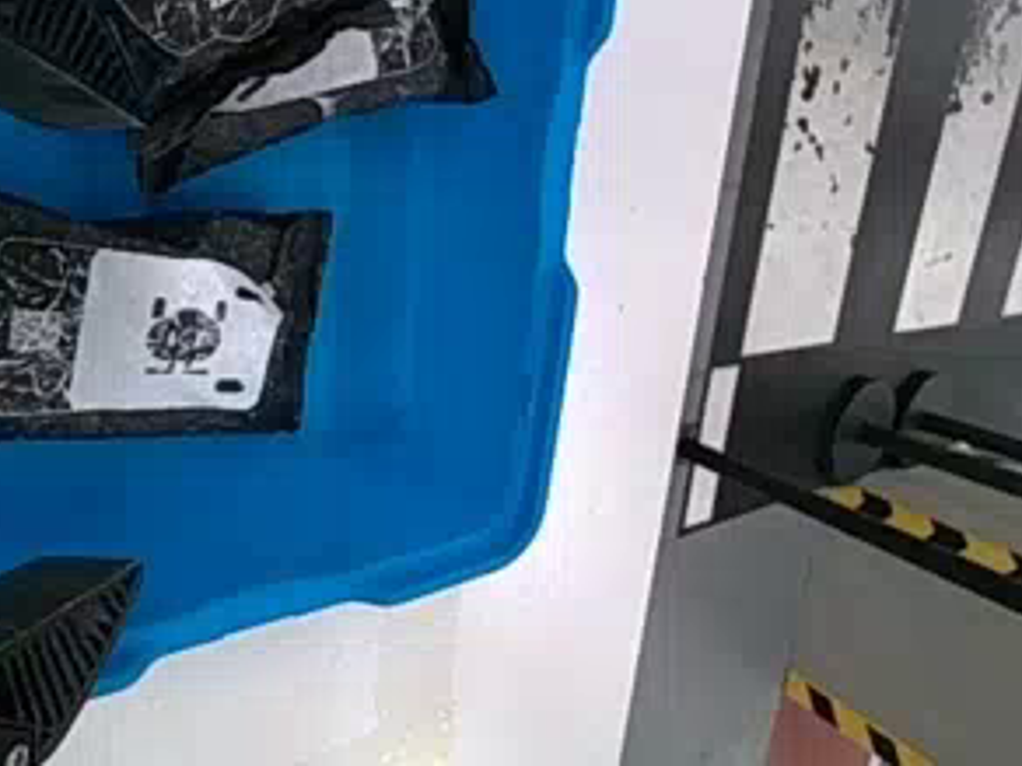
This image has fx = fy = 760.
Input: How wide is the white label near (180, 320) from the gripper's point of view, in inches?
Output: 2.4 inches
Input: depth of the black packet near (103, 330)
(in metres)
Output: 0.234 metres
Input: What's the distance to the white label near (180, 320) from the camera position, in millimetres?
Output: 246 millimetres
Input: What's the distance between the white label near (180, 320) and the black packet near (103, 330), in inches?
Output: 0.9 inches
